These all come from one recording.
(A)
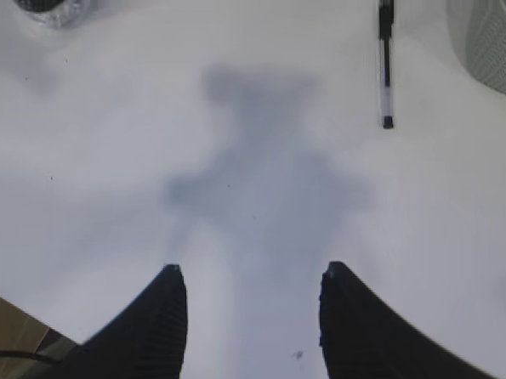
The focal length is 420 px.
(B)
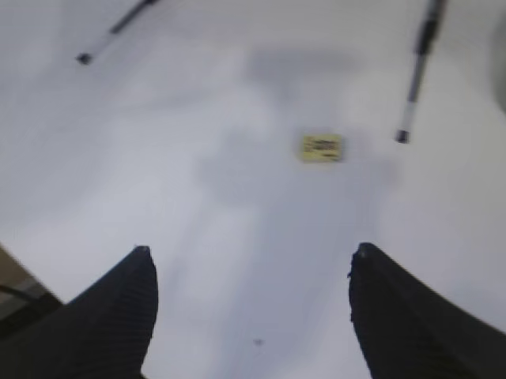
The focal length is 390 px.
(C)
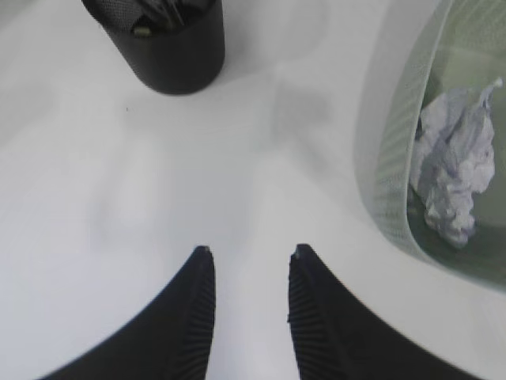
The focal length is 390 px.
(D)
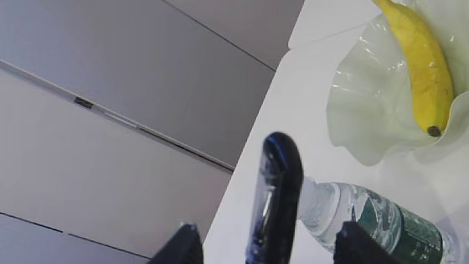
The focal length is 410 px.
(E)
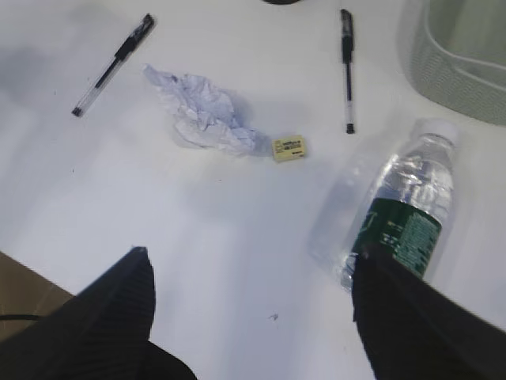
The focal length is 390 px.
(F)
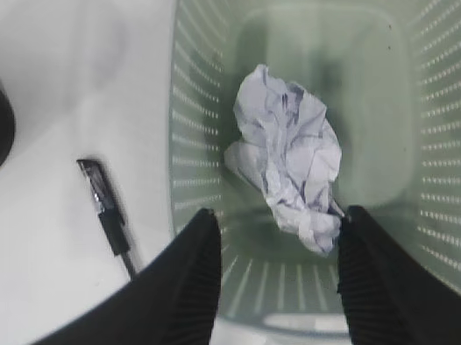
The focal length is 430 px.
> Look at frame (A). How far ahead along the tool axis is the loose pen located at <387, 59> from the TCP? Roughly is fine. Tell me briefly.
Around 283mm forward.
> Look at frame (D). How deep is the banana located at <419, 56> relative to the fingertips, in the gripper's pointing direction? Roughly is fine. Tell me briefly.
Approximately 367mm.
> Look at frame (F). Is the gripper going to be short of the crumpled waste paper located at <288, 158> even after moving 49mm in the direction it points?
yep
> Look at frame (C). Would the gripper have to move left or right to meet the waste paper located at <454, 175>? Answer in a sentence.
Pretty sure it's right.
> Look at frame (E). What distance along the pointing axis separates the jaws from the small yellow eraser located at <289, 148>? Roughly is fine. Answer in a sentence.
It's 269mm.
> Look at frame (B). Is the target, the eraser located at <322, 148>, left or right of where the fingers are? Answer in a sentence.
That's right.
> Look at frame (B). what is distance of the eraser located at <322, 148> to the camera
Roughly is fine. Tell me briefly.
Looks like 320mm.
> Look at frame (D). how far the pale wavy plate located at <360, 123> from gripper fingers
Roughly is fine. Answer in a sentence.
The fingertips are 412mm from the pale wavy plate located at <360, 123>.
